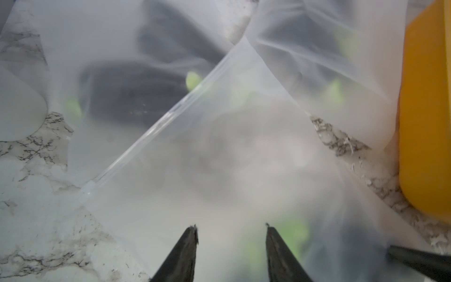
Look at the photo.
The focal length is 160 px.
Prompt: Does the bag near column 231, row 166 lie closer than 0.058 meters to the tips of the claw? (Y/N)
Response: N

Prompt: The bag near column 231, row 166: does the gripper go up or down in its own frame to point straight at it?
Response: down

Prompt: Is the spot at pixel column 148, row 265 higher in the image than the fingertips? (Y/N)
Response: N

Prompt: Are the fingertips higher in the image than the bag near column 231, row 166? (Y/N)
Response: N

